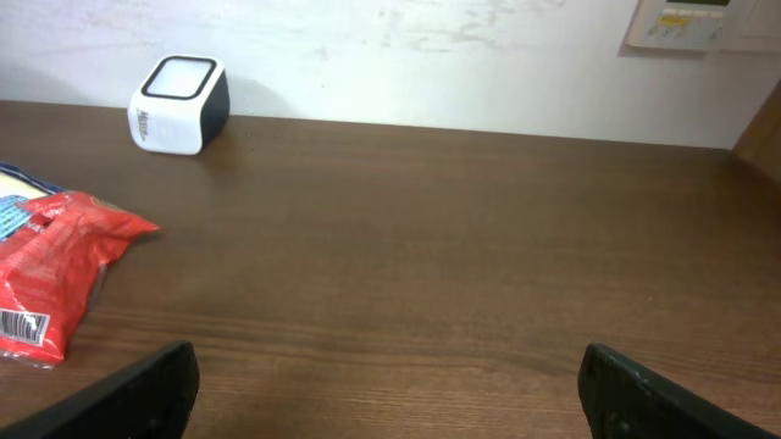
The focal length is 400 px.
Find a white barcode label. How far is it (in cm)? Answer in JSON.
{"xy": [22, 324], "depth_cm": 25.1}
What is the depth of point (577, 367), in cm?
28.4
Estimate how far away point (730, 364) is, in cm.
29.7
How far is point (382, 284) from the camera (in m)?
0.338
